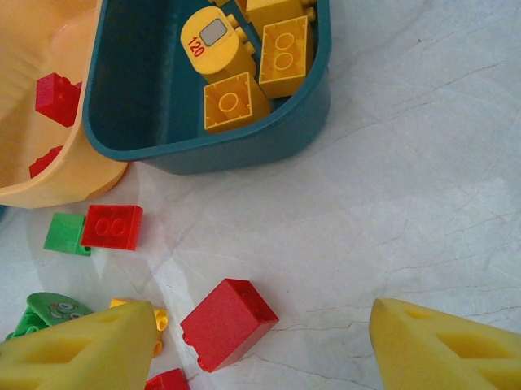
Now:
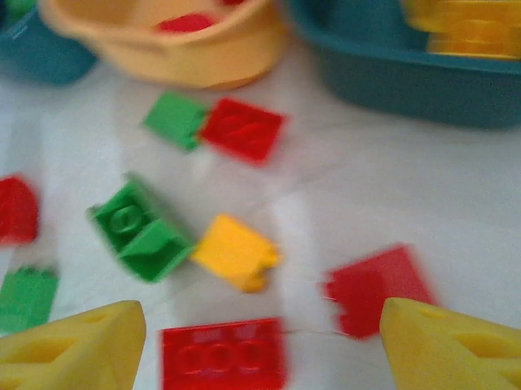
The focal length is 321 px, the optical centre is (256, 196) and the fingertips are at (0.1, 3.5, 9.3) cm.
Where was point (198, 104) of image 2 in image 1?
[82, 214]
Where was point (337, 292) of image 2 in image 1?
[190, 338]
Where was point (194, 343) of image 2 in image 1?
out of view
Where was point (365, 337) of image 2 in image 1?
[216, 369]
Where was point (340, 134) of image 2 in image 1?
[189, 200]
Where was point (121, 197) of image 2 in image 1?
[28, 318]
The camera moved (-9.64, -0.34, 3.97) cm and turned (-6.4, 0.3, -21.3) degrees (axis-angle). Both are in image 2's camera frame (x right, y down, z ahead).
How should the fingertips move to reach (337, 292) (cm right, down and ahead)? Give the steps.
In image 1: (190, 338)
Lens distortion: small
Without the rotation = (190, 338) rotated by (6.4, -0.3, 21.3) degrees = (152, 266)
Shift in x = 152 − 337 = -185 px
Pixels from centre = 152 − 256 = -104 px
Depth = (focal length × move right − pixels from centre × move ahead) / shift = (321 × (-9.64) − (-104) × 3.97) / (-185) = (-3094.44 − (-412.88)) / (-185) = -2681.56 / (-185) = 14.5 cm
Right of the camera = (x − centre x) × depth / focal length = (337 − 256) × 14.5 / 321 = 3.7 cm
Down from the camera = (y − centre y) × depth / focal length = (292 − 196) × 14.5 / 321 = 4.3 cm
Offset = (right, down, depth) − fingertips = (3.7, 4.3, 14.5) − (0.1, 3.5, 9.3) = (3.6, 0.8, 5.2) cm
Would closing now pinch that exact spot? no
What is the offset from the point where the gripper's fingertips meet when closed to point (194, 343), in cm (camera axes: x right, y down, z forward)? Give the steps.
In image 1: out of view, so can't triangulate
Estimated depth ≈ 16.2 cm
Right of the camera = (x − centre x) × depth / focal length = (194 − 256) × 16.2 / 321 = -3.1 cm
Down from the camera = (y − centre y) × depth / focal length = (343 − 196) × 16.2 / 321 = 7.4 cm
Offset = (right, down, depth) − fingertips = (-3.1, 7.4, 16.2) − (0.1, 3.5, 9.3) = (-3.2, 3.9, 6.9) cm
Would closing now pinch that exact spot? no
